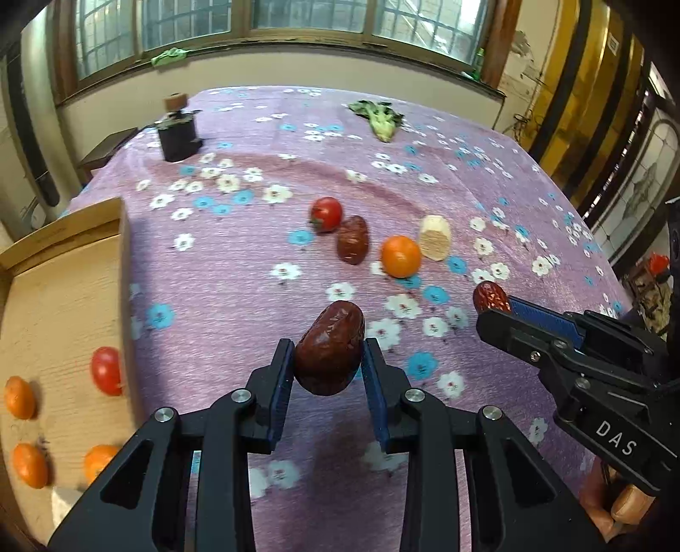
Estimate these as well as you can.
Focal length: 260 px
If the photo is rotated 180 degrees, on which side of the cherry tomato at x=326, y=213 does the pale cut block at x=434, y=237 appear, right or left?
left

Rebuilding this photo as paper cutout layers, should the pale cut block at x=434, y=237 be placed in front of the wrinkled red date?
no

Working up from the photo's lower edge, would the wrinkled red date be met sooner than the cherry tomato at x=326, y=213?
yes

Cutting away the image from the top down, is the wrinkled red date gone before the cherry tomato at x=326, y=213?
no

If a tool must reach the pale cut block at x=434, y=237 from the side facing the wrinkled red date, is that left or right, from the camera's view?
left

